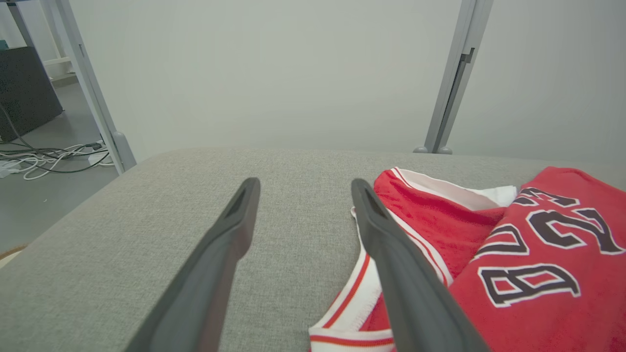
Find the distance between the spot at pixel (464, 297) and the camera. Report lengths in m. approx. 0.149 m
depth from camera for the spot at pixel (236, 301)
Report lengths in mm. approx. 178 mm
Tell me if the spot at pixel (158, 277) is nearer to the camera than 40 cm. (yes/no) yes
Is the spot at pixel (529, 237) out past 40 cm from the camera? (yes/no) no
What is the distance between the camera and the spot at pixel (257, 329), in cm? approx. 16.2 cm
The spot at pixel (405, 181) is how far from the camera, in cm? approx. 26.5 cm
